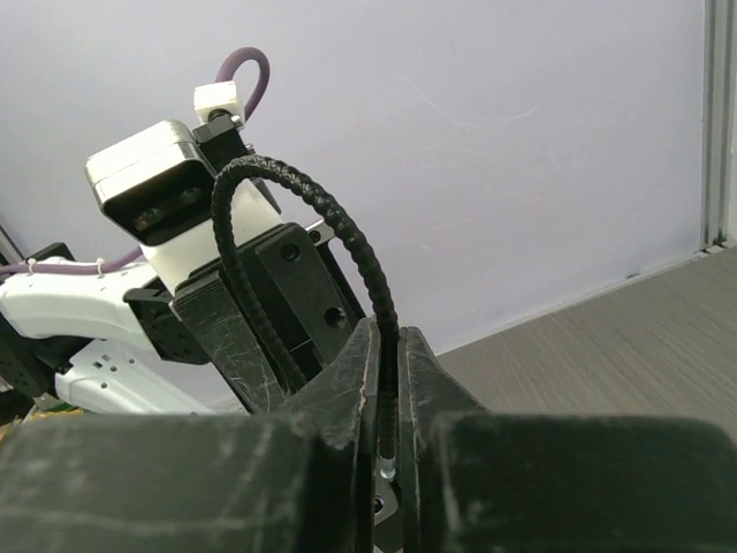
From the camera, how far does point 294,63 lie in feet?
2.084

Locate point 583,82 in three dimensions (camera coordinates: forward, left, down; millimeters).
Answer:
(694, -309, -279)

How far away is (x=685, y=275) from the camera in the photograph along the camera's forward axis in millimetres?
744

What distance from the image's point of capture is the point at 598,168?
75.6 centimetres

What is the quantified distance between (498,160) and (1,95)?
63.3cm

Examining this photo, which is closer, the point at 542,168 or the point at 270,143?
the point at 270,143

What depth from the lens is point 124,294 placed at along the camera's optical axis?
36.7cm

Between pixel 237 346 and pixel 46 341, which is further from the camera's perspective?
pixel 46 341

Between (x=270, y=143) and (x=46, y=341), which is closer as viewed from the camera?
(x=46, y=341)

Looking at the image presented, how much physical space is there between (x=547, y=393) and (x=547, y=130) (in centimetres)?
37.9

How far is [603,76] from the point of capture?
0.695 meters

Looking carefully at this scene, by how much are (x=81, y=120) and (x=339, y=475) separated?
70.9 cm

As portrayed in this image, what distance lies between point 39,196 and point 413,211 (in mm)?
496

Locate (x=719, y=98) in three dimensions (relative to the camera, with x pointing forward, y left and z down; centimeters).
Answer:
(71.1, -52.8, -26.8)

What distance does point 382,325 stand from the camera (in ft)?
0.420

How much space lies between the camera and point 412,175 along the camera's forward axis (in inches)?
28.38

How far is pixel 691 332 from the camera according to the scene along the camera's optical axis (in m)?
0.643
